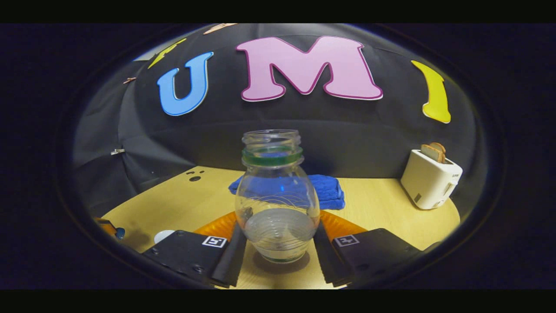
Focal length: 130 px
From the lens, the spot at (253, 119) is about 0.35 m away.
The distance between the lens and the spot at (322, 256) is 0.07 m.
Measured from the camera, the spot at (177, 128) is 0.42 m away.
